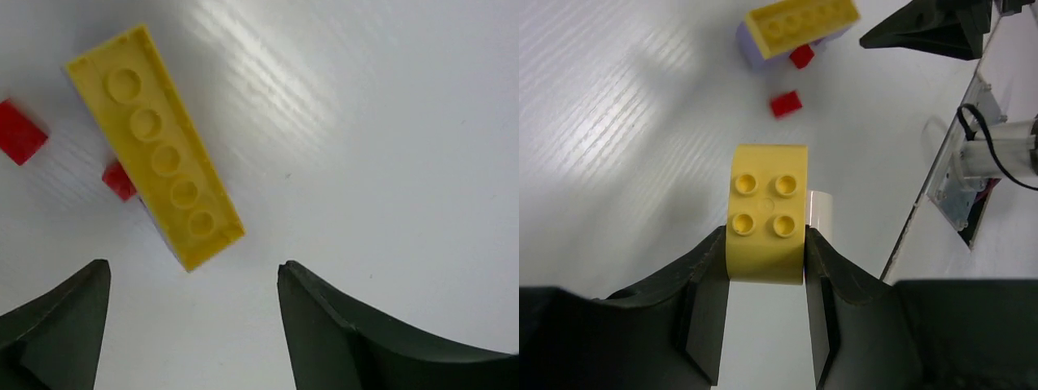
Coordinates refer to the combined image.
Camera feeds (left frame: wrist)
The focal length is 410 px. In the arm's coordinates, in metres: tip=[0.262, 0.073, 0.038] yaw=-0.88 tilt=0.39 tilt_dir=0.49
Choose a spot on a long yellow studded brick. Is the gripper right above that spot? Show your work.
Long yellow studded brick: at (155, 146)
Where the gripper would land: (188, 229)
Offset right in the image ≈ -0.012 m
Offset up in the image ≈ 0.037 m
Image right, in the arm's axes = (cos(yaw), sin(yaw)) = (cos(-0.88), sin(-0.88)) = (0.637, -0.771)
Image up, in the arm's axes = (-sin(yaw), cos(yaw)) = (0.771, 0.637)
Move = offset right × image right + offset up × image up = -0.012 × (0.637, -0.771) + 0.037 × (0.771, 0.637) = (0.021, 0.033) m
Target = tip + move = (0.262, 0.073) + (0.021, 0.033) = (0.283, 0.106) m
Length of the move = √(0.021² + 0.033²) = 0.039 m
Lined up (within 0.02 m)? 0.039 ≥ 0.02, so no
